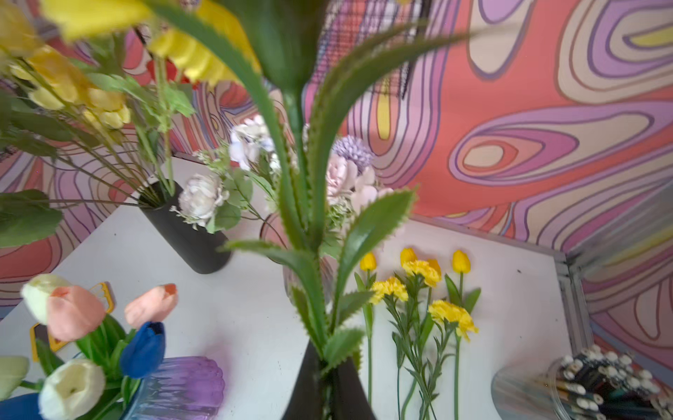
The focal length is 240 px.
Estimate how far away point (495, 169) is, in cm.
46.7
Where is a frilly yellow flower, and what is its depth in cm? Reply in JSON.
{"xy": [414, 267], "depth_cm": 46.7}
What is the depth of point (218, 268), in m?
0.554
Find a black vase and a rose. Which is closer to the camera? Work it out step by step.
Black vase: at (195, 244), depth ≈ 48.5 cm
Rose: at (204, 196), depth ≈ 29.1 cm
Compare the depths: 29.1 < 48.5
Closer: rose
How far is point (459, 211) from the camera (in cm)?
57.0
